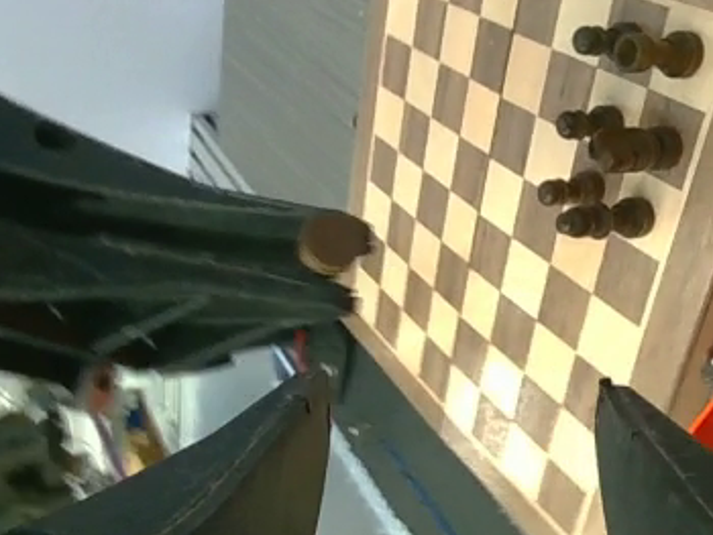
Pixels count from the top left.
- the point at (x=223, y=253) z-depth: 8.3 inches
- distance between the point at (x=223, y=253) and the point at (x=78, y=395): 2.9 inches
- sensor-to-point at (x=363, y=39) distance: 21.5 inches
- farther of the point at (x=638, y=269) and the point at (x=78, y=395): the point at (x=638, y=269)
- farther of the point at (x=424, y=263) and the point at (x=563, y=436): the point at (x=424, y=263)
- range to the point at (x=347, y=295): 8.2 inches
